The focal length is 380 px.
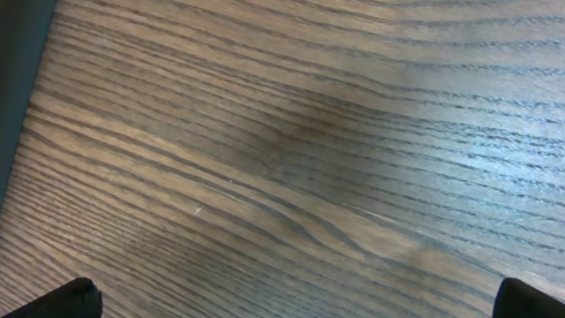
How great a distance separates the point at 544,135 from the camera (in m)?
0.132

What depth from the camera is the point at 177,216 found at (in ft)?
0.552

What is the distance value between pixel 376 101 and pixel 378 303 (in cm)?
7.9

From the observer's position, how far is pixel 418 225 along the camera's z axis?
0.464 ft

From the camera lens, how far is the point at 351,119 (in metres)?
0.151

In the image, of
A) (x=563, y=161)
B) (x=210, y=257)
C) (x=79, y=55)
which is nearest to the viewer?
(x=563, y=161)

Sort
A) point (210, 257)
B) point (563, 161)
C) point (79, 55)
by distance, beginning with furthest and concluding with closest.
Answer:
point (79, 55), point (210, 257), point (563, 161)

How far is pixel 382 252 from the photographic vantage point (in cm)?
14.4

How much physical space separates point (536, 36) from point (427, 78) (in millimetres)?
41

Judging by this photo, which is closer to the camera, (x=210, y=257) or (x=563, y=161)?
(x=563, y=161)

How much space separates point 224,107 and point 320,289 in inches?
3.43

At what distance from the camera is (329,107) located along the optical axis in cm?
15.4

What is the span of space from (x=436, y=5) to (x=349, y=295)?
0.390 ft

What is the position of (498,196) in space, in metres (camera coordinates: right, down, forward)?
(0.080, 0.014, 0.135)

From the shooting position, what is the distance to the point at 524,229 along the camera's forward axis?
132 millimetres

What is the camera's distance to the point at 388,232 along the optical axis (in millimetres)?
144

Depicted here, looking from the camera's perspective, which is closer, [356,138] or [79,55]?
[356,138]

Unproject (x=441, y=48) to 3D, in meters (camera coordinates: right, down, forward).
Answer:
(0.061, -0.042, 0.144)

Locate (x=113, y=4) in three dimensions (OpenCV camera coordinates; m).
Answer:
(-0.083, -0.075, 0.185)

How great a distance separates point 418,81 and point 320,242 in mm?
74

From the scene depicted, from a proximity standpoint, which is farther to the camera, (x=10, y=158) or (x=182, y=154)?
(x=10, y=158)

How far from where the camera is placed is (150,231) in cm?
17.1

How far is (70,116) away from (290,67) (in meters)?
0.114
